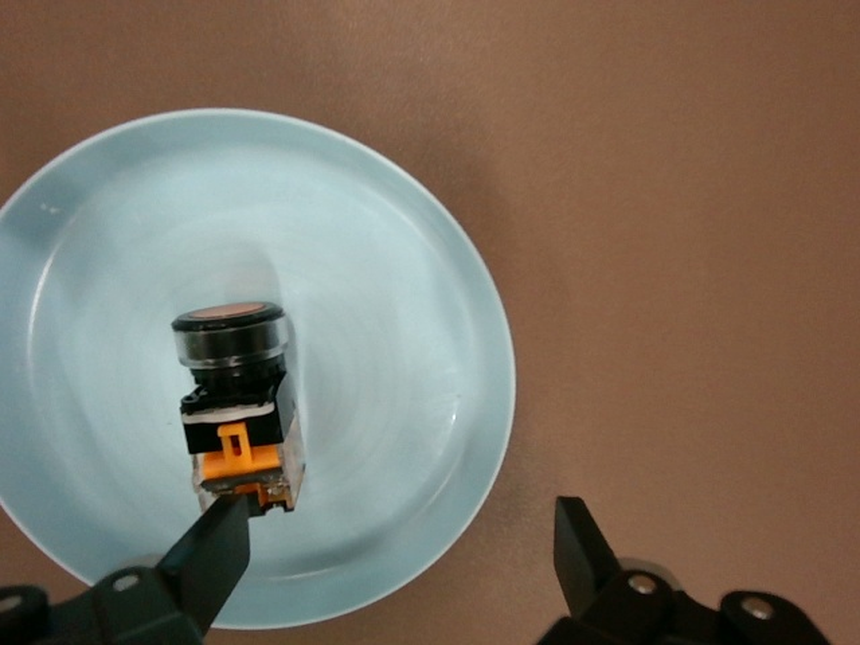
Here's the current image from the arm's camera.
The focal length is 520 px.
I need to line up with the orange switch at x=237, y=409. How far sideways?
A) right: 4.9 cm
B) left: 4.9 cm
B)
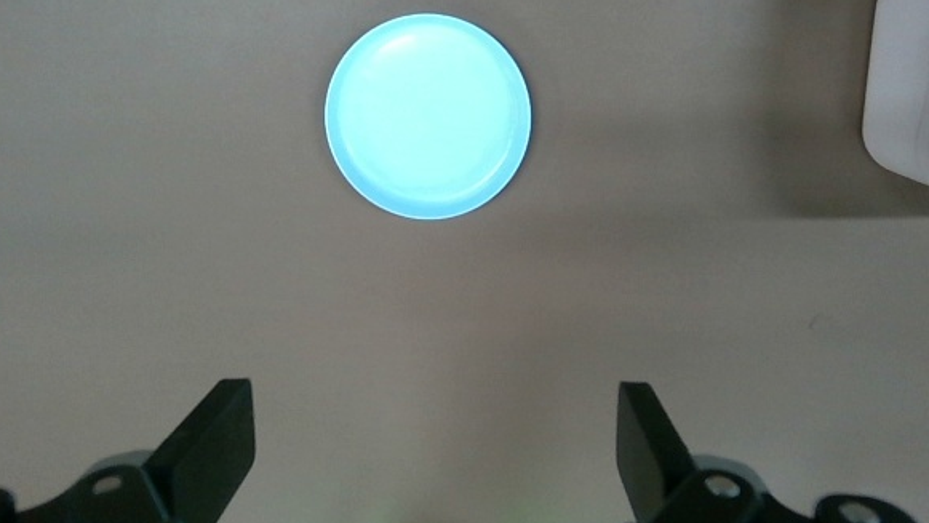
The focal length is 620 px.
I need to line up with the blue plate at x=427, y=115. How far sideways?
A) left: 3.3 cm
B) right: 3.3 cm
A)
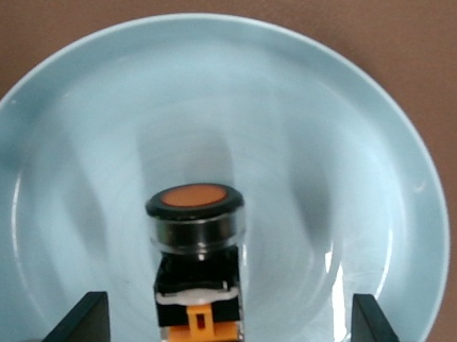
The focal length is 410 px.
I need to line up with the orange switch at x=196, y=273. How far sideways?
Left: 1.0 cm.
